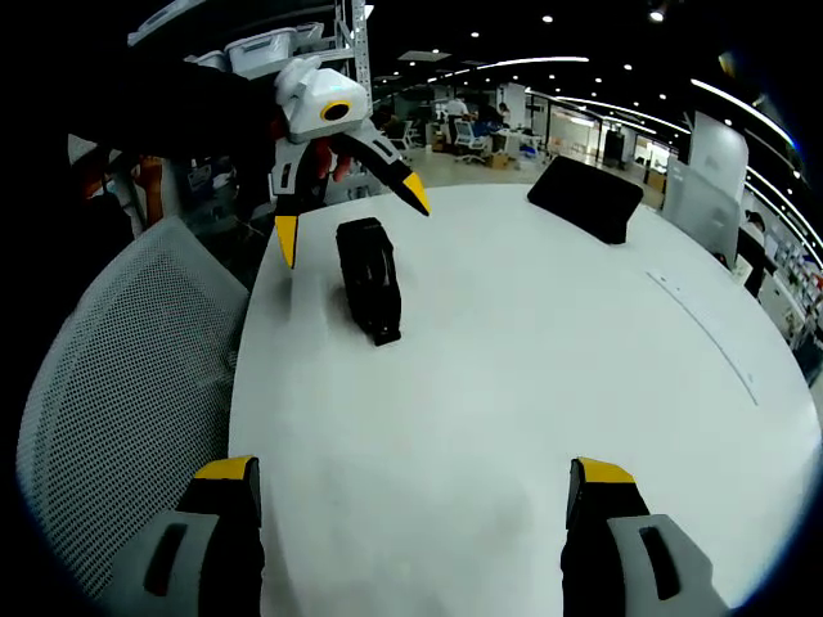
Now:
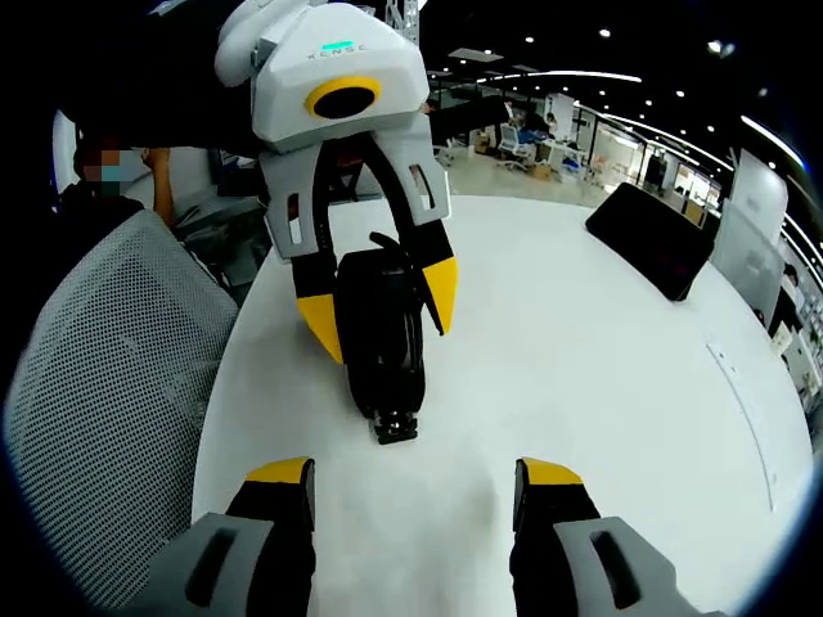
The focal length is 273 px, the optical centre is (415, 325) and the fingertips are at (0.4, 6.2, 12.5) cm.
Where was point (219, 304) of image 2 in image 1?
[234, 292]
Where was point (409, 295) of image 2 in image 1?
[384, 239]
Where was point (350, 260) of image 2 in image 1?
[343, 227]
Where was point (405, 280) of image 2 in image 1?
[380, 230]
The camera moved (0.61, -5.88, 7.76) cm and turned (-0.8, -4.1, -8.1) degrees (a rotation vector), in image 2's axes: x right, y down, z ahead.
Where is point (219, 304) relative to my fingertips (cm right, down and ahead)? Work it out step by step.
Same point in image 1: (234, 292)
Lens distortion: too large to triangulate
Depth by eye: about 24.1 cm
Right of the camera: about -21.4 cm
Down from the camera: about -2.4 cm
From the fingertips = (right, down, depth) - fingertips = (-21.4, -2.4, 24.1) - (0.4, 6.2, 12.5) = (-21.8, -8.6, 11.6) cm
Between the fingers? no
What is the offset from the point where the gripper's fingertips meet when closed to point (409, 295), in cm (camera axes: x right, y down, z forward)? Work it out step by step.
Same point in image 1: (384, 239)
Lens distortion: too large to triangulate
Depth by eye: about 13.3 cm
Right of the camera = (x - centre x) * depth / focal length = (409 - 415) * 13.3 / 273 = -0.3 cm
Down from the camera = (y - centre y) * depth / focal length = (295 - 325) * 13.3 / 273 = -1.5 cm
From the fingertips = (right, down, depth) - fingertips = (-0.3, -1.5, 13.3) - (0.4, 6.2, 12.5) = (-0.7, -7.7, 0.8) cm
Between the fingers? no
